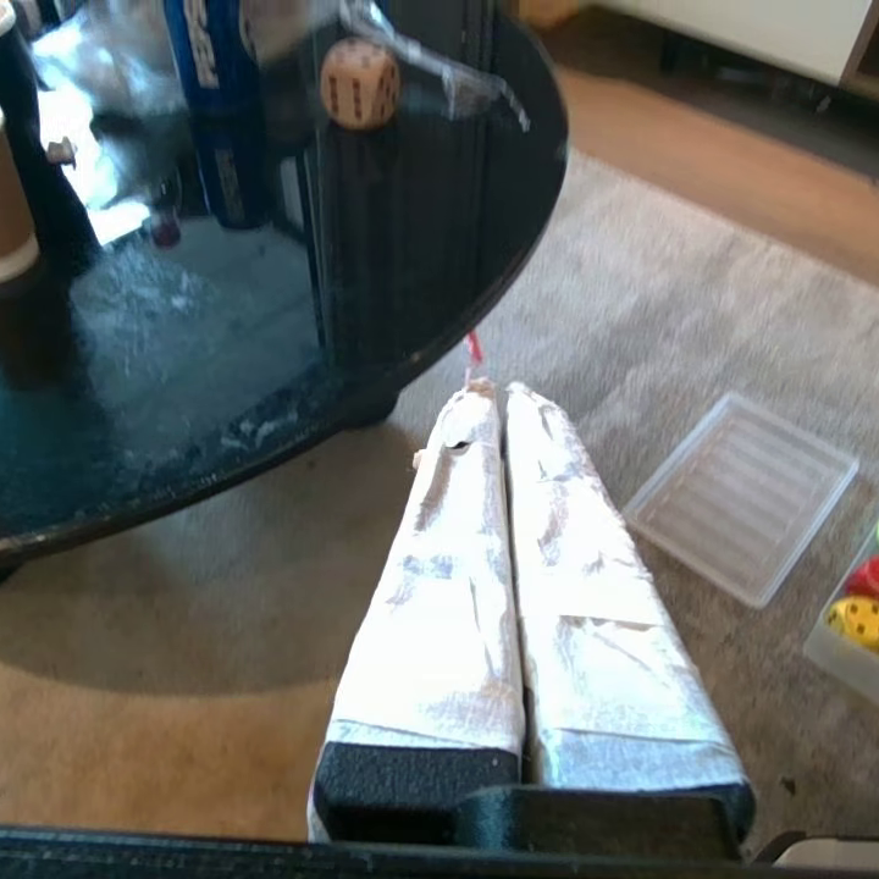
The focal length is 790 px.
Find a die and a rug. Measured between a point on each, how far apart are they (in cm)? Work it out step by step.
Die: at (359, 75), depth ≈ 60.6 cm
Rug: at (110, 703), depth ≈ 78.9 cm
Offset across the image ≈ 60.1 cm
Depth offset = 78.9 - 60.6 = 18.3 cm
Distance = sqrt(offset across the image^2 + depth offset^2) = sqrt(60.1^2 + 18.3^2) = 62.8 cm
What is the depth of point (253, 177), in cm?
59.5
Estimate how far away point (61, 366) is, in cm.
46.2
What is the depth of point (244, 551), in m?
0.898
